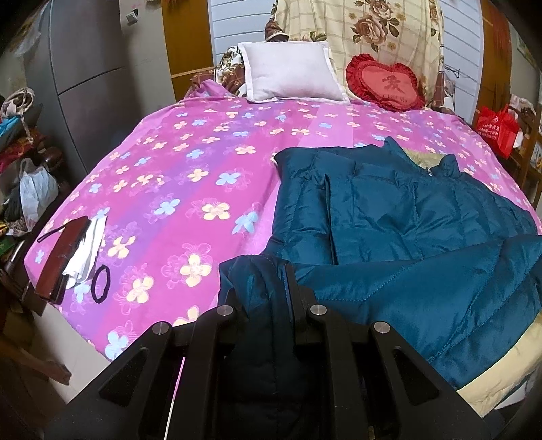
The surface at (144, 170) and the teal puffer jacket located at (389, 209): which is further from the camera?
surface at (144, 170)
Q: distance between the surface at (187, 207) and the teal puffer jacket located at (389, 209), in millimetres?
261
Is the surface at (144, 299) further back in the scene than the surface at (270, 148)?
nope
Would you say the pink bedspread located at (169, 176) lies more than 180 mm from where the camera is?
yep
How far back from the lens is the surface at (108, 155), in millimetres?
464
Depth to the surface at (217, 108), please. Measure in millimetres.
634
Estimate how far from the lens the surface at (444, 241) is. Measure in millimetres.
172
